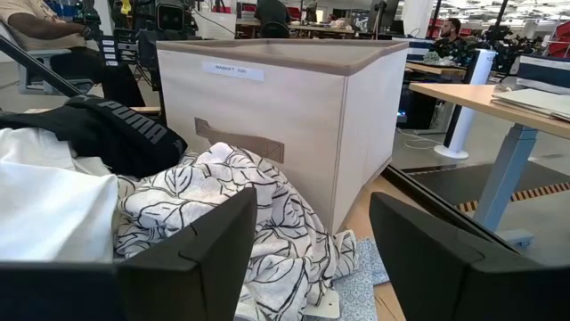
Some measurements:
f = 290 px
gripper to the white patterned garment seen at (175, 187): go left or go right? left
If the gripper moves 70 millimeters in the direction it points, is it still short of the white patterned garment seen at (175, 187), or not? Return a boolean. True
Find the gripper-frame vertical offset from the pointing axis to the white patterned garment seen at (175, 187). 52 millimeters down
